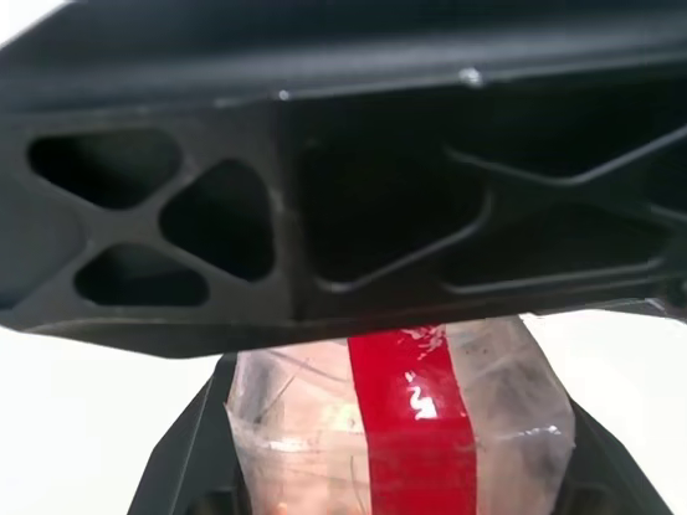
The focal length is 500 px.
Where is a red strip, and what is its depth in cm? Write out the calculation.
Position in the image: (419, 431)
Edges: (371, 470), (474, 458)
Span in pixels = sqrt((474 - 371)^2 + (470 - 458)^2) = 104 px
Real span ≈ 1.2 cm
Depth = focal length * real span / span in pixels = 500 * 1.2 / 104 = 5.8 cm
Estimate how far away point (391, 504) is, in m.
0.060
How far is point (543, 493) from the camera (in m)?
0.060
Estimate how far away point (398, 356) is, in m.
0.061
